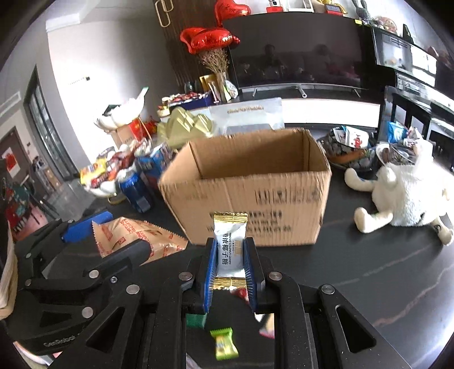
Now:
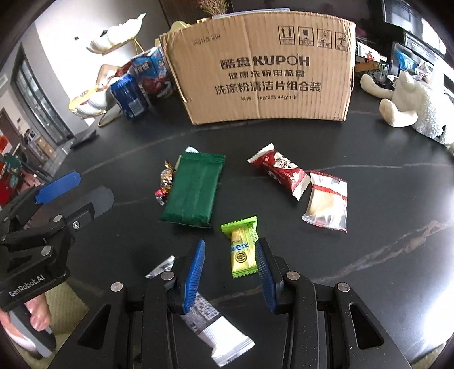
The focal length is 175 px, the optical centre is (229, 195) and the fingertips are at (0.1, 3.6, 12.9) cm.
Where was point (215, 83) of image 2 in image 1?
[206, 224]
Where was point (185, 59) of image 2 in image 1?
[181, 207]
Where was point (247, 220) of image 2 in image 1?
[225, 330]
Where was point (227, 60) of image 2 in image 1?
[214, 213]
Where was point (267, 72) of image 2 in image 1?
[246, 221]
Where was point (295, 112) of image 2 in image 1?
[271, 243]
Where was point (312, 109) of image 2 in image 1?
[285, 241]
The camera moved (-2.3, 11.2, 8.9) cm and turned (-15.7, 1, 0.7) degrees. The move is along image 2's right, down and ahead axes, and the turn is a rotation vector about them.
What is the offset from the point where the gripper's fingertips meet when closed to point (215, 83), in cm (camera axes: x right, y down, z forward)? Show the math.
In image 1: (206, 224)
Lens distortion: too large to triangulate
Depth by eye ≈ 18.4 cm
Right of the camera ≈ -1.8 cm
Down from the camera ≈ -13.9 cm
From the fingertips = (right, down, depth) − fingertips = (-1.8, -13.9, 18.4) − (0.1, 3.6, 12.9) = (-1.9, -17.5, 5.5) cm
Would closing now pinch that exact spot? no
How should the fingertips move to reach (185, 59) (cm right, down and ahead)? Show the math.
In image 1: (181, 207)
Lens distortion: too large to triangulate
Depth by eye ≈ 15.6 cm
Right of the camera ≈ -5.2 cm
Down from the camera ≈ -16.1 cm
From the fingertips = (right, down, depth) − fingertips = (-5.2, -16.1, 15.6) − (0.1, 3.6, 12.9) = (-5.3, -19.7, 2.7) cm
Would closing now pinch that exact spot? no
